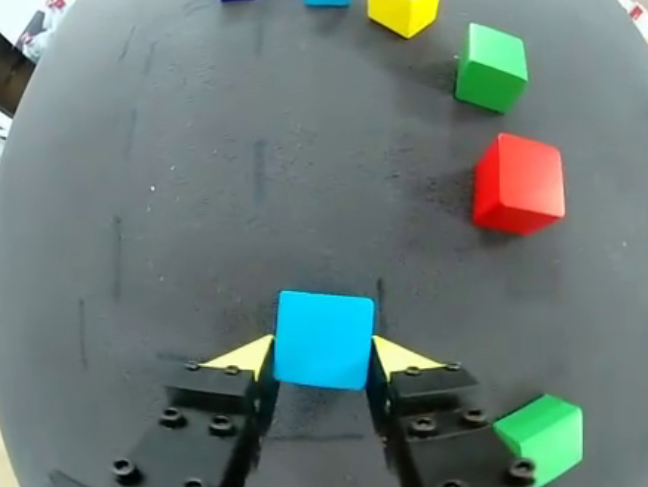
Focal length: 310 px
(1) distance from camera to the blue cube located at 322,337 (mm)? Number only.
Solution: 95
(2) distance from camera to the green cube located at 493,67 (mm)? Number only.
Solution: 107
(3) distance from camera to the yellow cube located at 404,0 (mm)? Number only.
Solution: 121
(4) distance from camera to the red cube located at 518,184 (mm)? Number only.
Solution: 97
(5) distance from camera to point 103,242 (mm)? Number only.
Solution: 143
